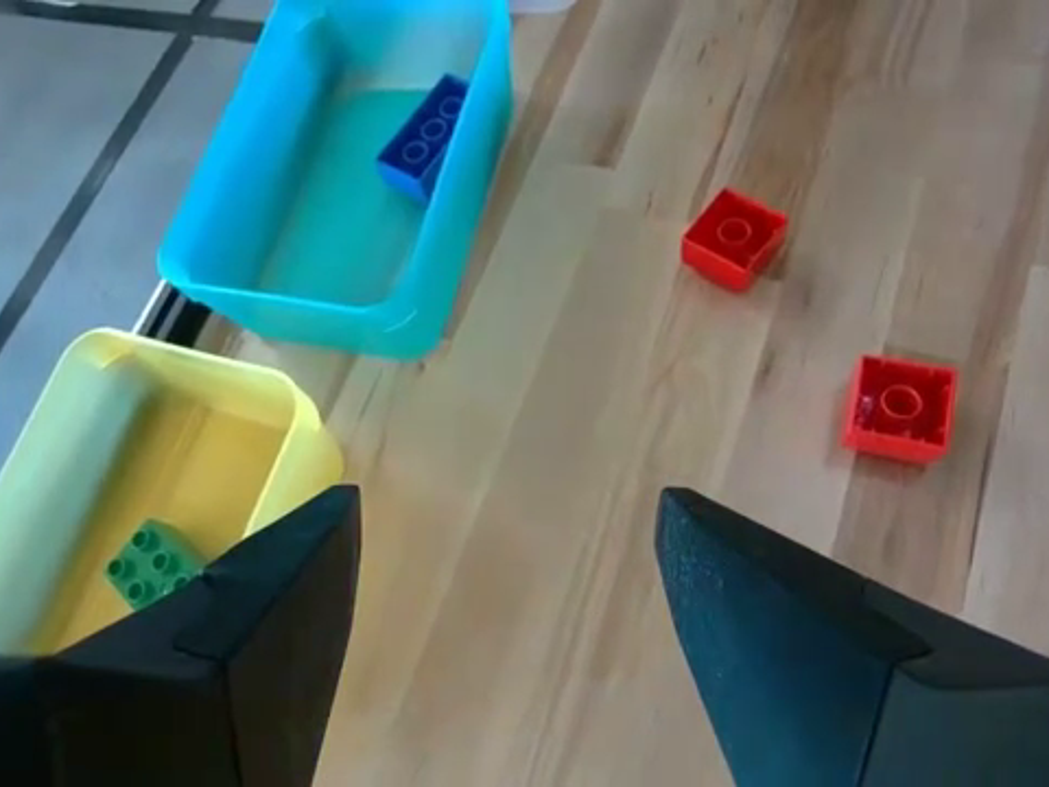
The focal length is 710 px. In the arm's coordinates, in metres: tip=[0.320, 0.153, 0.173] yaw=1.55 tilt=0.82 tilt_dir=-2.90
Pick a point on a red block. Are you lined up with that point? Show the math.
Red block: pixel (731, 241)
Spot straight below the gripper: (618, 645)
Offset right in the image ~ 0.065 m
Offset up in the image ~ 0.157 m
Image right, in the arm's axes = (cos(yaw), sin(yaw)) = (cos(1.55), sin(1.55)) = (0.021, 1.000)
Image up, in the arm's axes = (-sin(yaw), cos(yaw)) = (-1.000, 0.021)
Move = offset right * image right + offset up * image up = 0.065 * (0.021, 1.000) + 0.157 * (-1.000, 0.021) = (-0.156, 0.068) m
New position = tip + move = (0.320, 0.153) + (-0.156, 0.068) = (0.164, 0.221) m
Length of the move = sqrt((-0.156)**2 + 0.068**2) = 0.170 m
Lined up (within 0.02 m)? 0.170 >= 0.02, so no
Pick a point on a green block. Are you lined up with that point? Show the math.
Green block: pixel (154, 567)
Spot straight below the gripper: (618, 645)
Offset right in the image ~ -0.195 m
Offset up in the image ~ 0.036 m
Image right, in the arm's axes = (cos(yaw), sin(yaw)) = (cos(1.55), sin(1.55)) = (0.021, 1.000)
Image up, in the arm's axes = (-sin(yaw), cos(yaw)) = (-1.000, 0.021)
Move = offset right * image right + offset up * image up = -0.195 * (0.021, 1.000) + 0.036 * (-1.000, 0.021) = (-0.040, -0.194) m
New position = tip + move = (0.320, 0.153) + (-0.040, -0.194) = (0.280, -0.041) m
Length of the move = sqrt((-0.040)**2 + (-0.194)**2) = 0.198 m
Lined up (within 0.02 m)? 0.198 >= 0.02, so no
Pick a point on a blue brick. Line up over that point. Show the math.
Blue brick: pixel (411, 156)
Spot straight below the gripper: (618, 645)
Offset right in the image ~ -0.077 m
Offset up in the image ~ 0.232 m
Image right, in the arm's axes = (cos(yaw), sin(yaw)) = (cos(1.55), sin(1.55)) = (0.021, 1.000)
Image up, in the arm's axes = (-sin(yaw), cos(yaw)) = (-1.000, 0.021)
Move = offset right * image right + offset up * image up = -0.077 * (0.021, 1.000) + 0.232 * (-1.000, 0.021) = (-0.234, -0.072) m
New position = tip + move = (0.320, 0.153) + (-0.234, -0.072) = (0.086, 0.081) m
Length of the move = sqrt((-0.234)**2 + (-0.072)**2) = 0.245 m
Lined up to begin with (within 0.02 m)? 0.245 >= 0.02, so no
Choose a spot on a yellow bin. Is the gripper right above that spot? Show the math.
Yellow bin: pixel (173, 436)
Spot straight below the gripper: (618, 645)
Offset right in the image ~ -0.208 m
Offset up in the image ~ 0.106 m
Image right, in the arm's axes = (cos(yaw), sin(yaw)) = (cos(1.55), sin(1.55)) = (0.021, 1.000)
Image up, in the arm's axes = (-sin(yaw), cos(yaw)) = (-1.000, 0.021)
Move = offset right * image right + offset up * image up = -0.208 * (0.021, 1.000) + 0.106 * (-1.000, 0.021) = (-0.110, -0.206) m
New position = tip + move = (0.320, 0.153) + (-0.110, -0.206) = (0.210, -0.053) m
Length of the move = sqrt((-0.110)**2 + (-0.206)**2) = 0.234 m
Lined up (within 0.02 m)? 0.234 >= 0.02, so no
